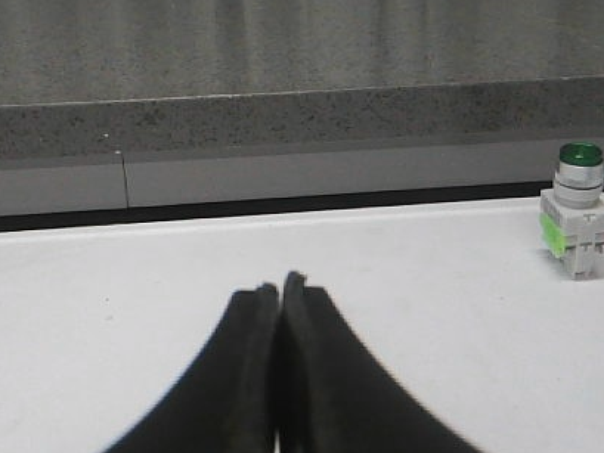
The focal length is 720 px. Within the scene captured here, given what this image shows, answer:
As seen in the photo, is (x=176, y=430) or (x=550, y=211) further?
(x=550, y=211)

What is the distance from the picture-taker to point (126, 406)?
0.37 m

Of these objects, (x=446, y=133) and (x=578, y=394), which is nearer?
(x=578, y=394)

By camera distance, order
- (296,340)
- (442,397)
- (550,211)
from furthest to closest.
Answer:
(550,211), (442,397), (296,340)

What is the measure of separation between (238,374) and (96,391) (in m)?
0.31

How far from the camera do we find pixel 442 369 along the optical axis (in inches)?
15.35

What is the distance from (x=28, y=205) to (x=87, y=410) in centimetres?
21.3

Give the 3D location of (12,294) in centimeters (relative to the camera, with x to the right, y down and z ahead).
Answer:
(-18.0, 4.2, 45.0)

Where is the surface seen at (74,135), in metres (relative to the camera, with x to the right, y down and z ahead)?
(-0.155, -0.062, 0.488)

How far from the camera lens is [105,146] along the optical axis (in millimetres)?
495

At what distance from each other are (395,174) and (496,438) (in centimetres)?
24.1

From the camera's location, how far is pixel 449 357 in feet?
1.30

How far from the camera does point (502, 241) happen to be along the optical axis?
1.654ft

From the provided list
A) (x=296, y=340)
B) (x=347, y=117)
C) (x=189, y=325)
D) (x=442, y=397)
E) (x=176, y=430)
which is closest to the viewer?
(x=176, y=430)

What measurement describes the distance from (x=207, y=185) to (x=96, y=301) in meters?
0.13

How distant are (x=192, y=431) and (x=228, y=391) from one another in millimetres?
10

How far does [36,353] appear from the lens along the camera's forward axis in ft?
1.32

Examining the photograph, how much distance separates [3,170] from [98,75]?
97 millimetres

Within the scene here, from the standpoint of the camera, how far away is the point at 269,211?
0.55 metres

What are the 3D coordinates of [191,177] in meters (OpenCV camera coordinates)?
(-0.081, -0.036, 0.528)

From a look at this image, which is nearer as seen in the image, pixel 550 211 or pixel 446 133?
pixel 550 211

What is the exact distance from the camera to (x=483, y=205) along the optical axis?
0.55 metres

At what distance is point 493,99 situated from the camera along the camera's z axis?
512mm
